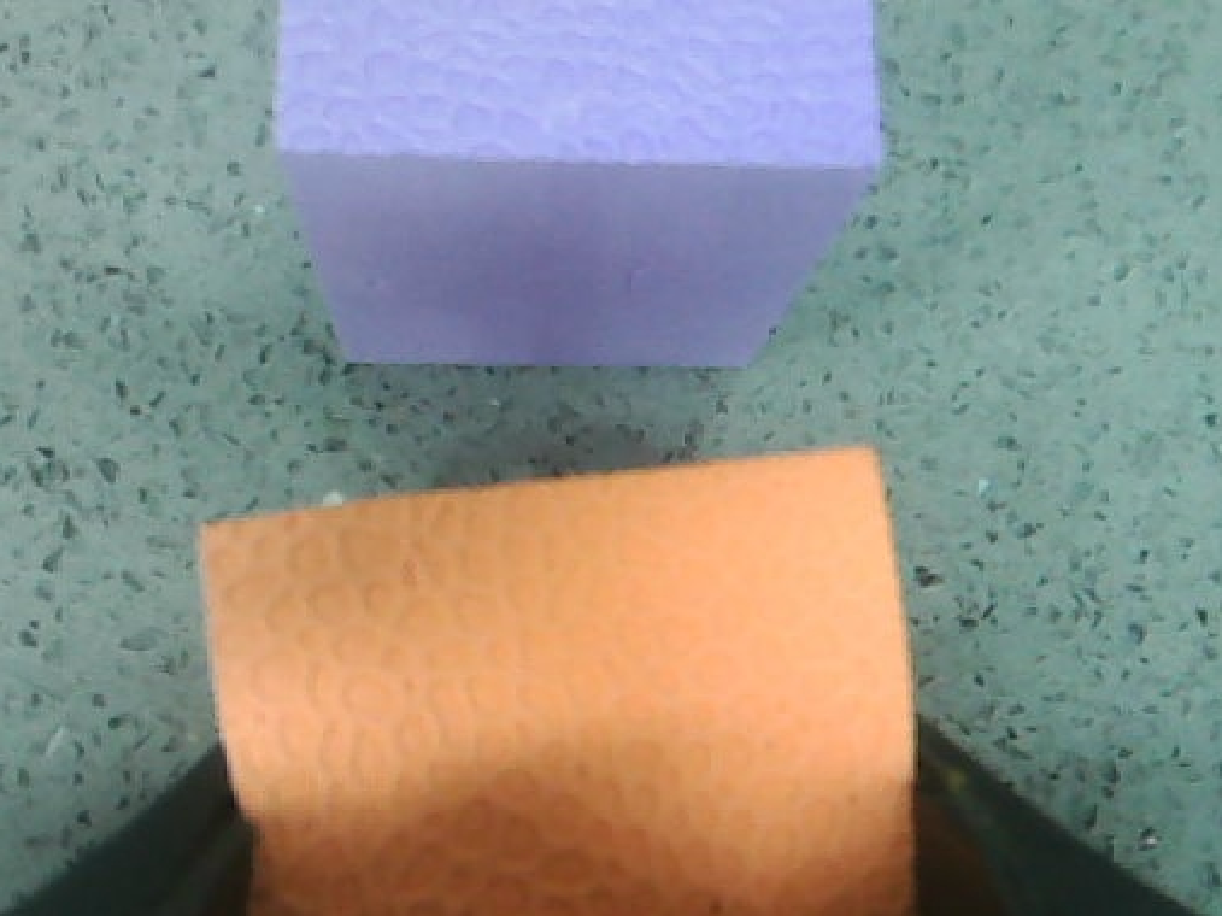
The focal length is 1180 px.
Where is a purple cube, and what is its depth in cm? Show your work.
Position in the image: (538, 181)
Edges: (292, 183), (868, 183)
Size in pixels = 868 - 292 = 576 px
True size ≈ 5.9 cm
Distance = focal length * true size / size in pixels = 1180 * 5.9 / 576 = 12.1 cm
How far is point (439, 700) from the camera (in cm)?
10.0
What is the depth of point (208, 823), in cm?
9.5
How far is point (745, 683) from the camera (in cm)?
10.2
